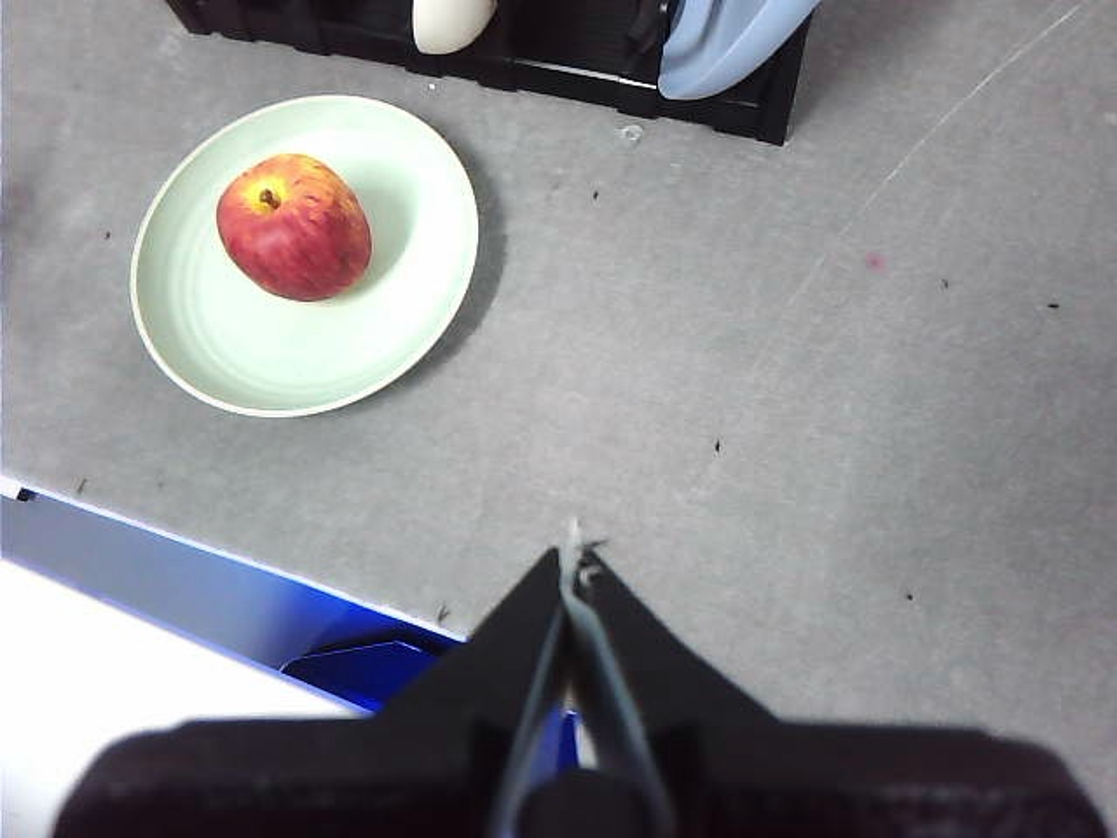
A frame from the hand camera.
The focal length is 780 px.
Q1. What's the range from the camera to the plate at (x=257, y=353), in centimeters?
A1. 44.6

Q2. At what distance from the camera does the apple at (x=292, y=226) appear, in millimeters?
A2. 388

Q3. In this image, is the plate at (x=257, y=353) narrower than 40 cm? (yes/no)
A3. yes

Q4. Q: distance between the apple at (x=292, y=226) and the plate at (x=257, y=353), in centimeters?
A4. 9.1

